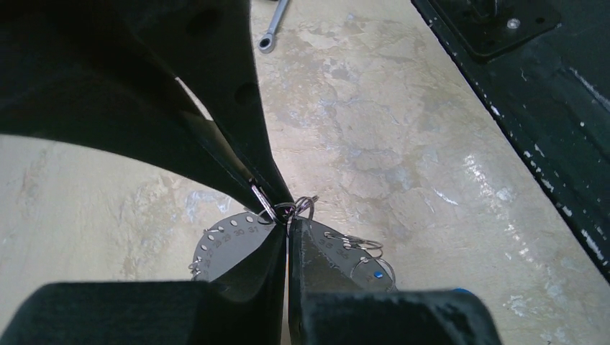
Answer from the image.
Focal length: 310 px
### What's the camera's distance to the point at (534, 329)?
19.2 centimeters

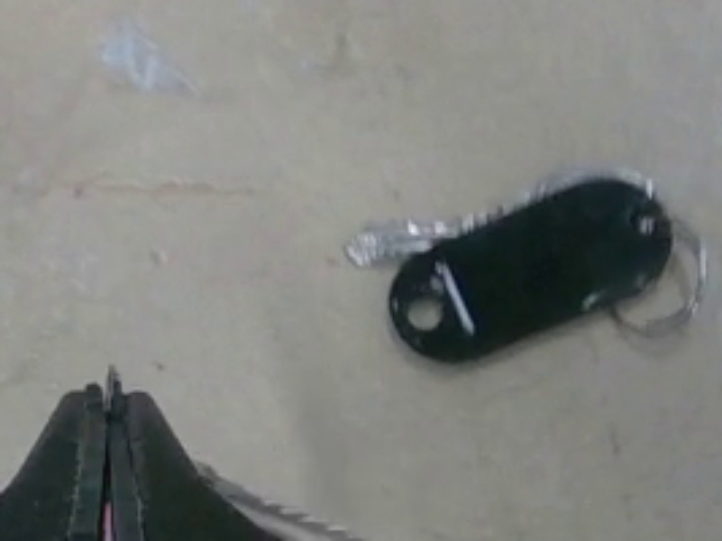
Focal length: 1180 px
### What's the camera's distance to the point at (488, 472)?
20.8 centimeters

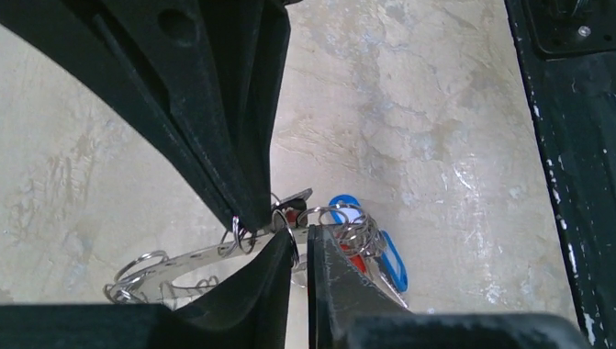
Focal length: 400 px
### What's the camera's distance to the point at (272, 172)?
31.1 centimeters

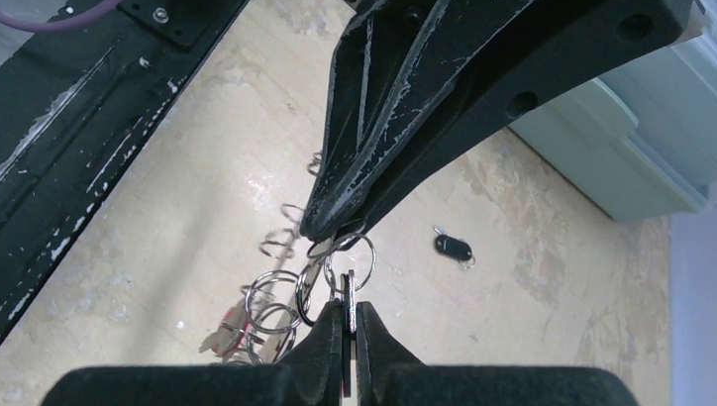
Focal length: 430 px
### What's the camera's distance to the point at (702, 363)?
58.5 centimeters

